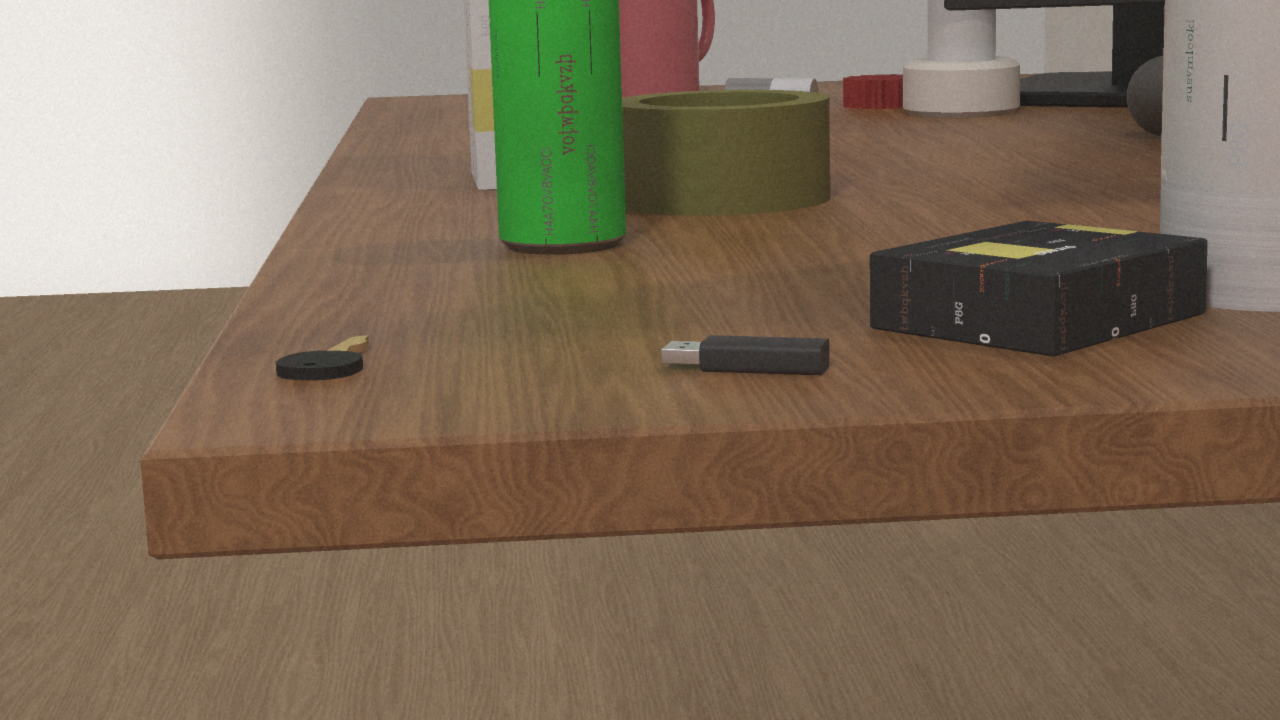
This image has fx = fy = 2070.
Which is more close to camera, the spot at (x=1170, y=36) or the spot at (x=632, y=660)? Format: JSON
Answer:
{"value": "spot at (x=1170, y=36)"}
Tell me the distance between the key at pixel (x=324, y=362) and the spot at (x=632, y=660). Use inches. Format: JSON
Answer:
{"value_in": 82.8}
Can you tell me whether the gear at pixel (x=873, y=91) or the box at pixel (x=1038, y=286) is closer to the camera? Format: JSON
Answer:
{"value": "box"}
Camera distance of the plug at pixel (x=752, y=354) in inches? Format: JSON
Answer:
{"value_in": 24.0}
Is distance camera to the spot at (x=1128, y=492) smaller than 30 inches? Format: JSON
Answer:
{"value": true}
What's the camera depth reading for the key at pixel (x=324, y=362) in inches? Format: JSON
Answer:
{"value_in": 24.8}
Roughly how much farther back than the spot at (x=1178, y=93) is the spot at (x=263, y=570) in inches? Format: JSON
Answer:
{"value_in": 95.5}
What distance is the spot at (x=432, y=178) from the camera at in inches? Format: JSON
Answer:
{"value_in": 43.5}
